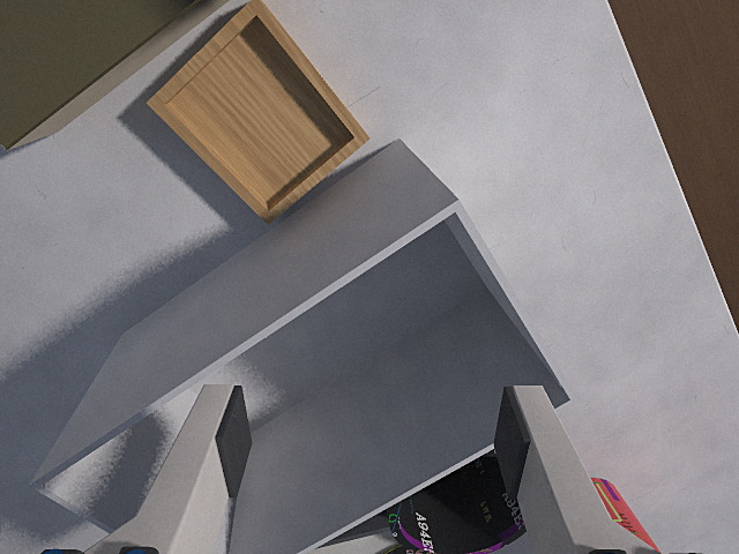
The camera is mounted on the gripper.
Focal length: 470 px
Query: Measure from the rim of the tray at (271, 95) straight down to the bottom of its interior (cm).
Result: 0.8 cm
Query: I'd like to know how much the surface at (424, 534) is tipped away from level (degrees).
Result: 89°
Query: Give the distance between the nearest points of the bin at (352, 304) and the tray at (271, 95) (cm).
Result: 0.6 cm
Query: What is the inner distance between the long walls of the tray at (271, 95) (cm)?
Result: 5.2 cm
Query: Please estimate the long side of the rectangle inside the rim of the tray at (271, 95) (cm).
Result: 6.1 cm
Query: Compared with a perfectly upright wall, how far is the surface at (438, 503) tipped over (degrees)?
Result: 3°
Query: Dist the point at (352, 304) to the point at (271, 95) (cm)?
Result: 11.4 cm
